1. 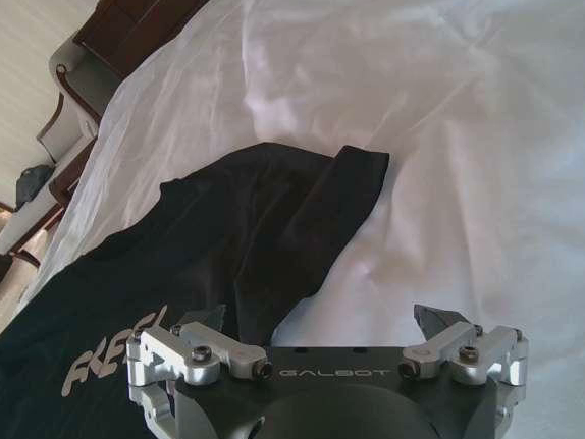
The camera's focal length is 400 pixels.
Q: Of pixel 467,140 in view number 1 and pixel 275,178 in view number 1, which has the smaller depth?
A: pixel 467,140 in view number 1
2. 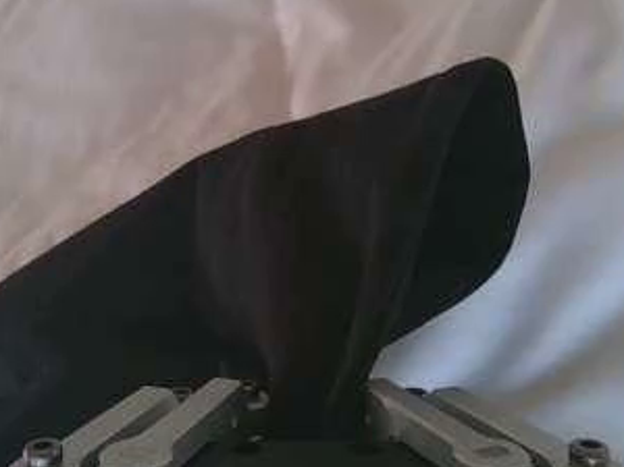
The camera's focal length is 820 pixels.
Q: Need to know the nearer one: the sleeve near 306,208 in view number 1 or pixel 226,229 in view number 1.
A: the sleeve near 306,208 in view number 1
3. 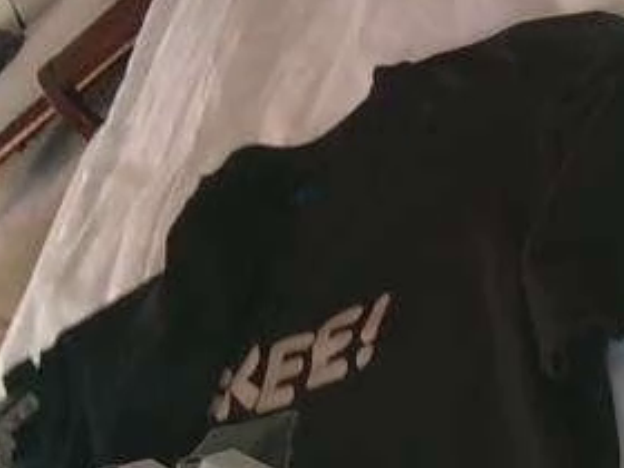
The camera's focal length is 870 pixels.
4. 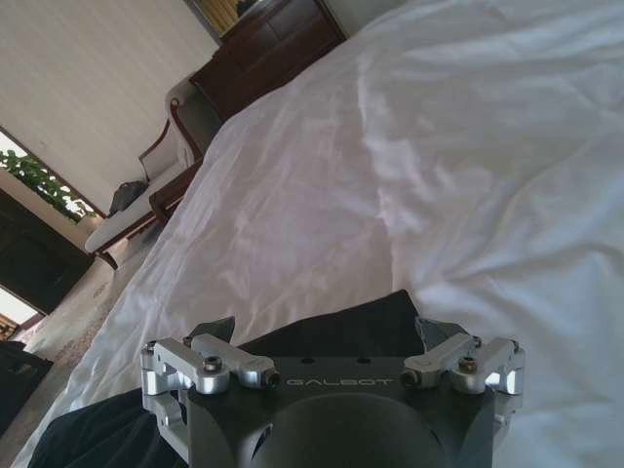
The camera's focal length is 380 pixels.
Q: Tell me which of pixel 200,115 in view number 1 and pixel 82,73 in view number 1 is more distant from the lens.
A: pixel 82,73 in view number 1
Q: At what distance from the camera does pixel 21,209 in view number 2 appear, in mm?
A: 460 millimeters
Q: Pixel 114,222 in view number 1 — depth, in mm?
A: 673 millimeters
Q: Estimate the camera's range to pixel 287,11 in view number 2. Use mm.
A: 419 millimeters
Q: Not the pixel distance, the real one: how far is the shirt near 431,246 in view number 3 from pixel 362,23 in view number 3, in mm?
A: 313 millimeters
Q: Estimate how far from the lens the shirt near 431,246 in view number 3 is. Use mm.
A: 508 millimeters
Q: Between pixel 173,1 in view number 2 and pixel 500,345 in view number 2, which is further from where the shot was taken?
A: pixel 173,1 in view number 2
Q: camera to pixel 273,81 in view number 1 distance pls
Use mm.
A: 531 millimeters
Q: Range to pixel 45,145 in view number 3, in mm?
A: 4162 millimeters
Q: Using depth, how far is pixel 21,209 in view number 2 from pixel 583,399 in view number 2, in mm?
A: 341 millimeters
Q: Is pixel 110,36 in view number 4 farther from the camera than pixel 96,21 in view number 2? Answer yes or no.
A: yes
